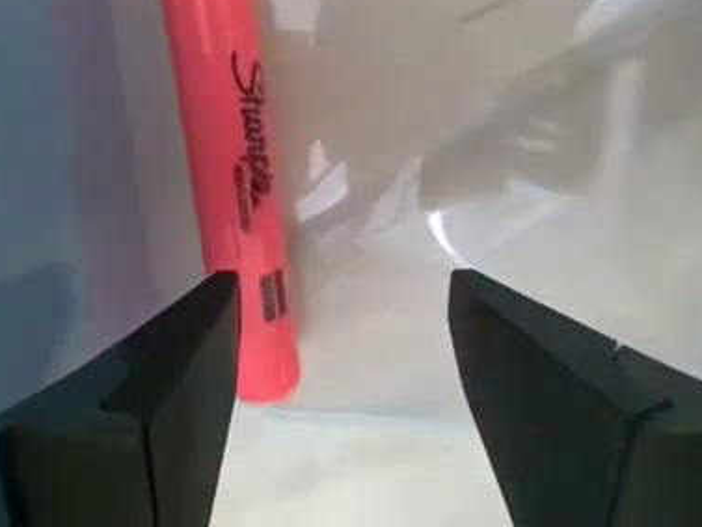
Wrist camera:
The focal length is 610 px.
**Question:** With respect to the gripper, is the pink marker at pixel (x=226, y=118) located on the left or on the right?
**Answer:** Left

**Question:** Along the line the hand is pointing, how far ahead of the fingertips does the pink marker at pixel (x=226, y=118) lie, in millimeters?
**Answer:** Approximately 12mm

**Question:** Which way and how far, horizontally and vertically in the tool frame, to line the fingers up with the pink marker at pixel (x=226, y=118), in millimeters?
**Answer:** 23mm to the left, 31mm up

